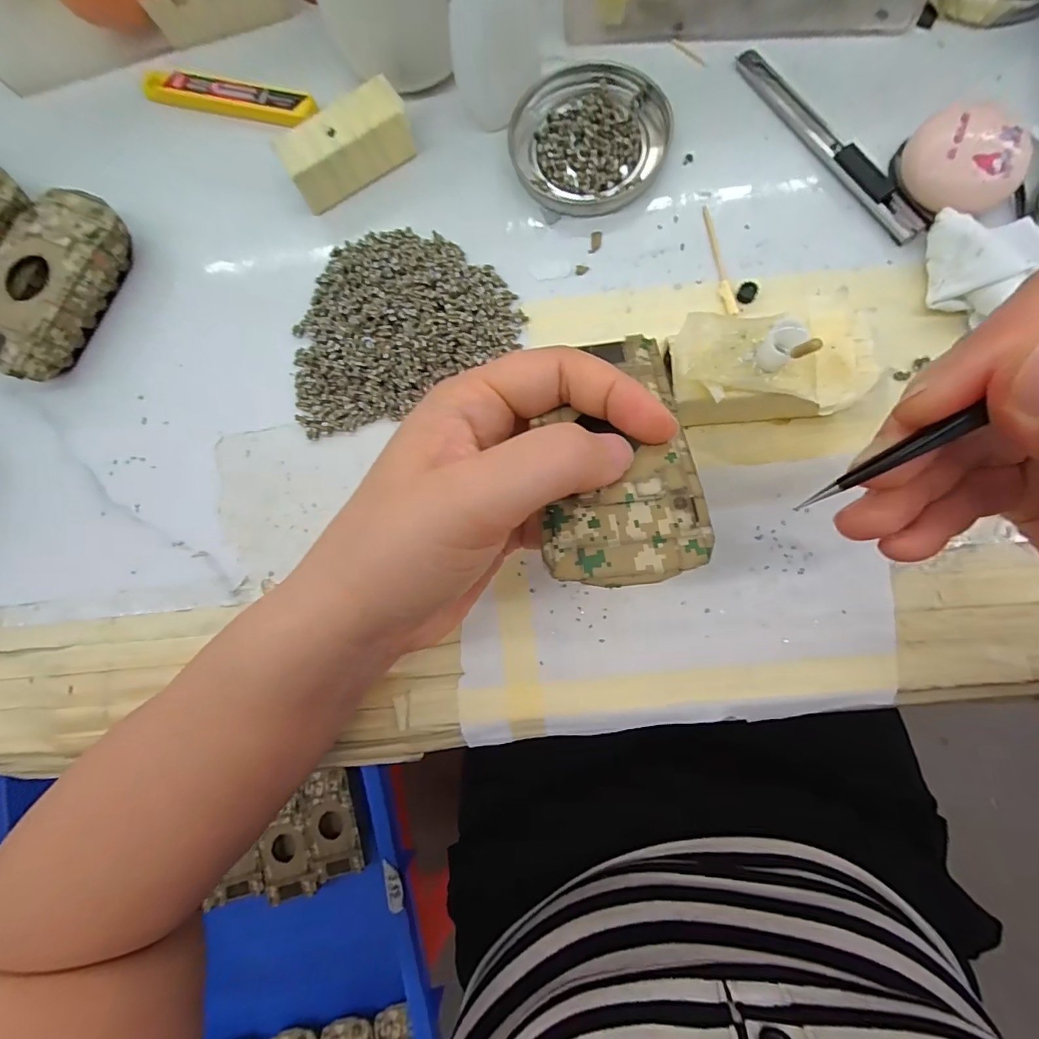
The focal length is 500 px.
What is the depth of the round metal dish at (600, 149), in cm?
25.2
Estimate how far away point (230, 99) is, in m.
0.27
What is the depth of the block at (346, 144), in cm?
24.9
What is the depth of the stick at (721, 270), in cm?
24.0
